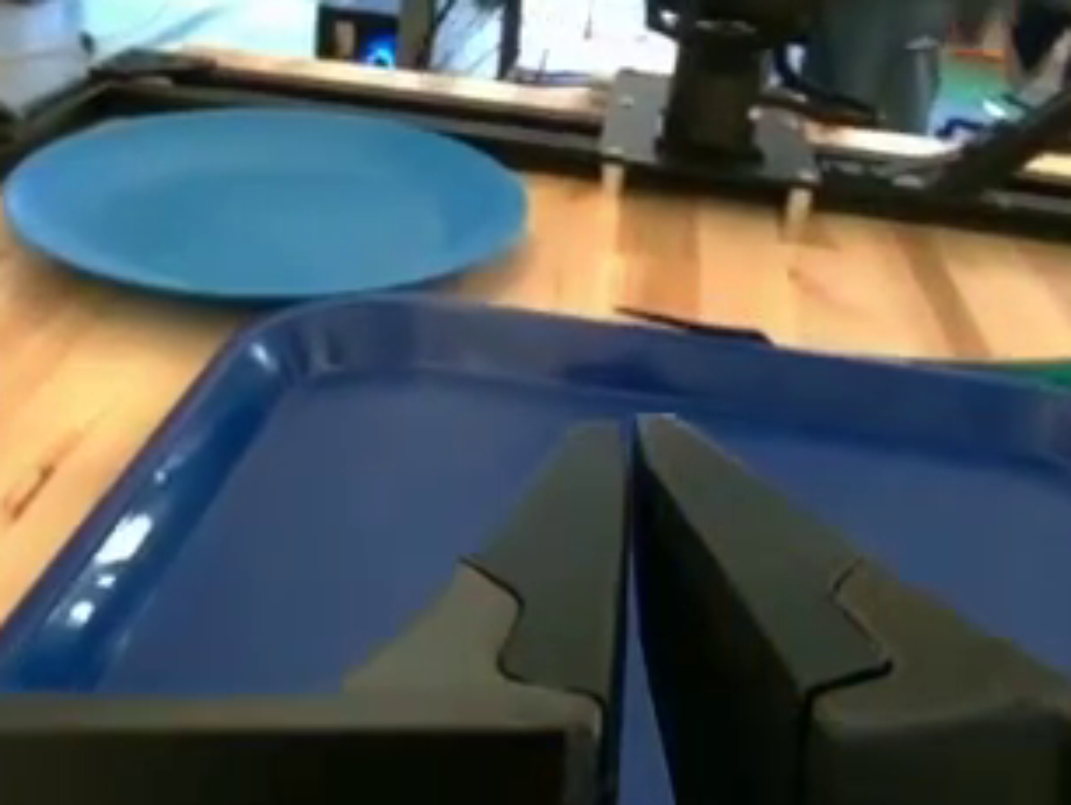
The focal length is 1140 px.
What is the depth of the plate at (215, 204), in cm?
52.5
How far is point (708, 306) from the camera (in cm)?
52.6
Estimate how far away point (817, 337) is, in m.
0.507
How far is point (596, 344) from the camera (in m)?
0.449
